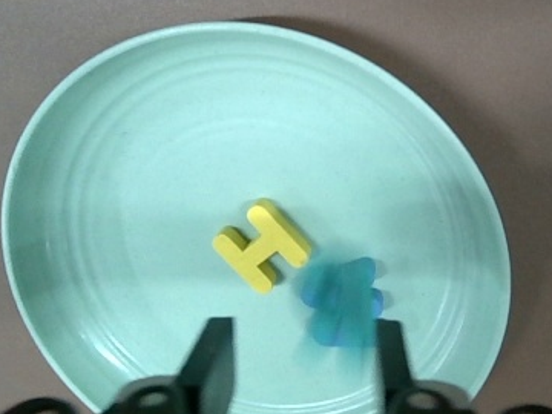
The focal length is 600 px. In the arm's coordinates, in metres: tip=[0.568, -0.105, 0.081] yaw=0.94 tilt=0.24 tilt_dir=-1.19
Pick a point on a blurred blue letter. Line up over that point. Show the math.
Blurred blue letter: at (345, 299)
Going straight down, the gripper lands at: (340, 242)
Gap right in the image ≈ 0.003 m
Gap up in the image ≈ -0.023 m
Image right, in the arm's axes = (cos(yaw), sin(yaw)) = (cos(0.94), sin(0.94)) = (0.590, 0.808)
Image up, in the arm's axes = (-sin(yaw), cos(yaw)) = (-0.808, 0.590)
Move = gap right * image right + gap up * image up = 0.003 * (0.590, 0.808) + (-0.023) * (-0.808, 0.590) = (0.020, -0.011) m
Goal = tip + move = (0.568, -0.105) + (0.020, -0.011) = (0.588, -0.116) m
Distance to move = sqrt(0.020^2 + (-0.011)^2) = 0.023 m
Lined up before moving (within 0.02 m)? 0.023 >= 0.02, so no
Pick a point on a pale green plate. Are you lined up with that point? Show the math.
Pale green plate: at (91, 169)
Going straight down, the gripper lands at: (340, 242)
Gap right in the image ≈ -0.103 m
Gap up in the image ≈ 0.029 m
Image right, in the arm's axes = (cos(yaw), sin(yaw)) = (cos(0.94), sin(0.94)) = (0.590, 0.808)
Image up, in the arm's axes = (-sin(yaw), cos(yaw)) = (-0.808, 0.590)
Move = gap right * image right + gap up * image up = -0.103 * (0.590, 0.808) + 0.029 * (-0.808, 0.590) = (-0.084, -0.066) m
Goal = tip + move = (0.568, -0.105) + (-0.084, -0.066) = (0.484, -0.171) m
Distance to move = sqrt((-0.084)^2 + (-0.066)^2) = 0.107 m
Lined up (within 0.02 m)? 0.107 >= 0.02, so no
